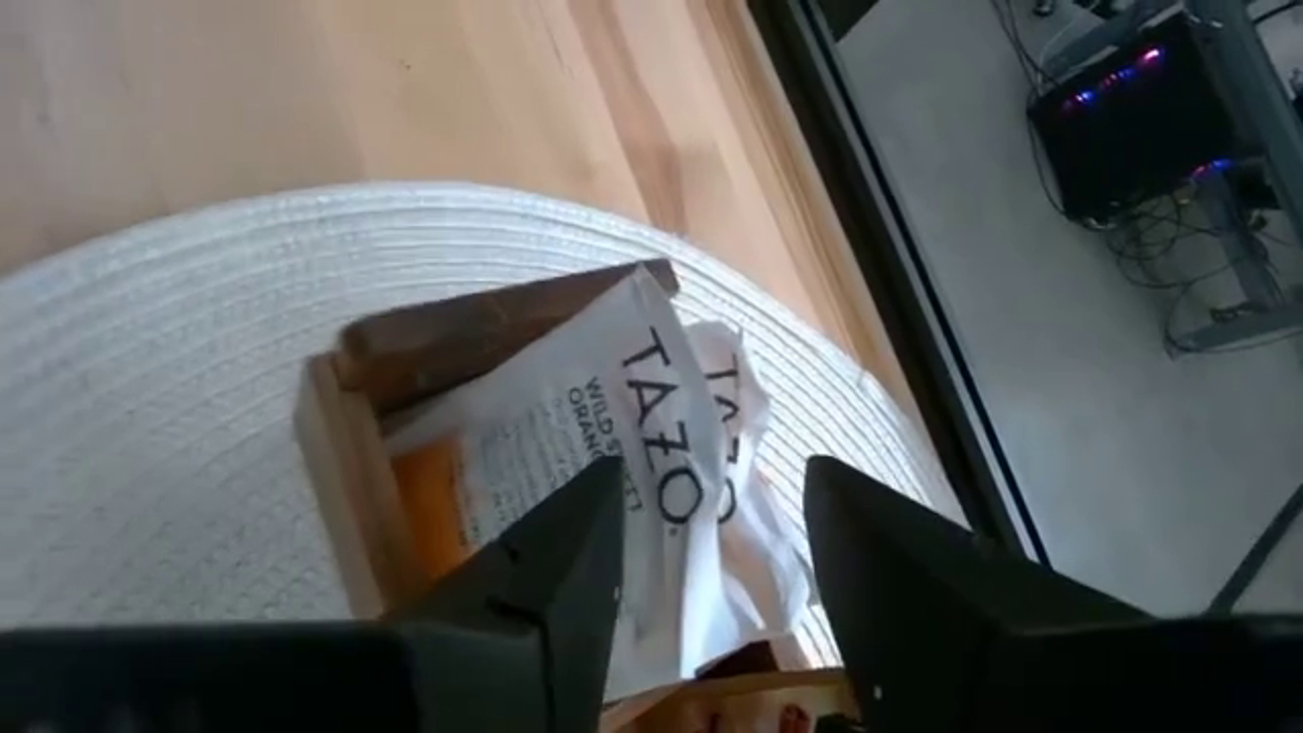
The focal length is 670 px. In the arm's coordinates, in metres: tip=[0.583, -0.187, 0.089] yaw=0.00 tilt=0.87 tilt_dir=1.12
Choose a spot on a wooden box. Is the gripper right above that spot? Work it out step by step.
Wooden box: pixel (359, 459)
Spot straight below the gripper: (729, 483)
Gap right in the image ≈ -0.055 m
Gap up in the image ≈ 0.004 m
Image right, in the arm's axes = (cos(yaw), sin(yaw)) = (cos(0.00), sin(0.00)) = (1.000, 0.000)
Image up, in the arm's axes = (-sin(yaw), cos(yaw)) = (0.000, 1.000)
Move = gap right × image right + gap up × image up = -0.055 × (1.000, 0.000) + 0.004 × (0.000, 1.000) = (-0.055, 0.004) m
Target = tip + move = (0.583, -0.187) + (-0.055, 0.004) = (0.528, -0.183) m
Length of the move = √((-0.055)² + 0.004²) = 0.055 m
Lined up (within 0.02 m)? 0.055 ≥ 0.02, so no
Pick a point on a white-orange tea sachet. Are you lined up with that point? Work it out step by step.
White-orange tea sachet: pixel (581, 440)
Spot straight below the gripper: (729, 483)
Gap right in the image ≈ -0.022 m
Gap up in the image ≈ 0.007 m
Image right, in the arm's axes = (cos(yaw), sin(yaw)) = (cos(0.00), sin(0.00)) = (1.000, 0.000)
Image up, in the arm's axes = (-sin(yaw), cos(yaw)) = (0.000, 1.000)
Move = gap right × image right + gap up × image up = -0.022 × (1.000, 0.000) + 0.007 × (0.000, 1.000) = (-0.022, 0.007) m
Target = tip + move = (0.583, -0.187) + (-0.022, 0.007) = (0.561, -0.180) m
Length of the move = √((-0.022)² + 0.007²) = 0.023 m
Lined up (within 0.02 m)? 0.023 ≥ 0.02, so no
